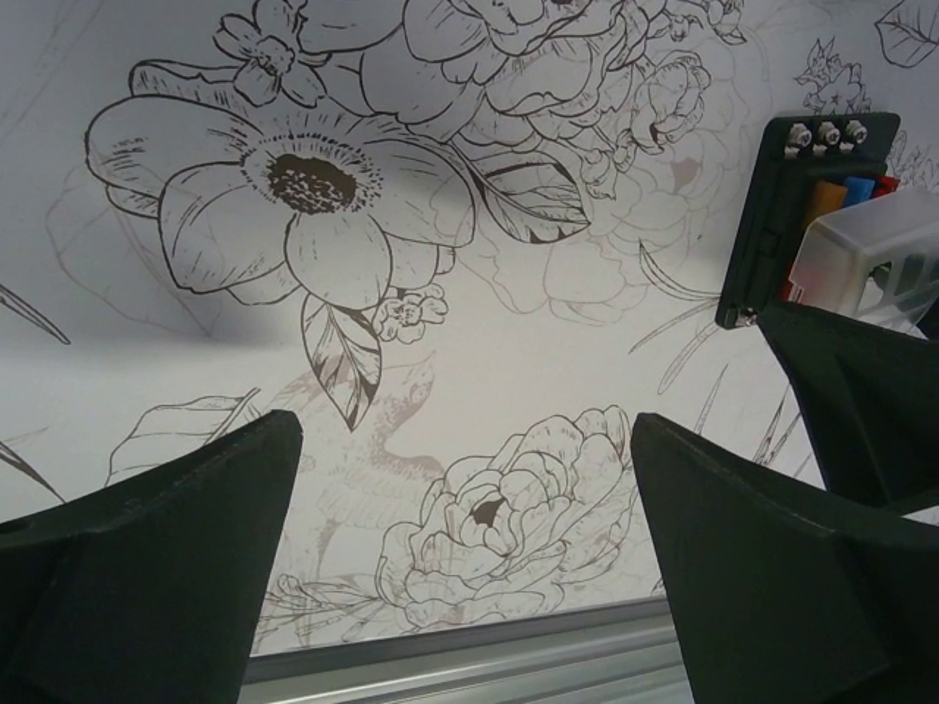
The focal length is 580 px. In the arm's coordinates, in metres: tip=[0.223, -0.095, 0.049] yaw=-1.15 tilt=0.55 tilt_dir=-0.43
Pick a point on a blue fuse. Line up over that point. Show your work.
Blue fuse: pixel (859, 187)
Going straight down, the gripper lands at: (390, 344)
Offset right in the picture ≈ 0.168 m
Offset up in the picture ≈ 0.040 m
Picture right, in the arm's axes = (cos(yaw), sin(yaw)) = (cos(-1.15), sin(-1.15)) = (0.408, -0.913)
Picture up, in the arm's axes = (-sin(yaw), cos(yaw)) = (0.913, 0.408)
Move = offset right · picture right + offset up · picture up = 0.168 · (0.408, -0.913) + 0.040 · (0.913, 0.408) = (0.105, -0.137) m
Goal = tip + move = (0.223, -0.095) + (0.105, -0.137) = (0.328, -0.232) m
Length of the move = √(0.105² + (-0.137)²) = 0.173 m
Lined up to begin with (within 0.02 m)? 0.173 ≥ 0.02, so no
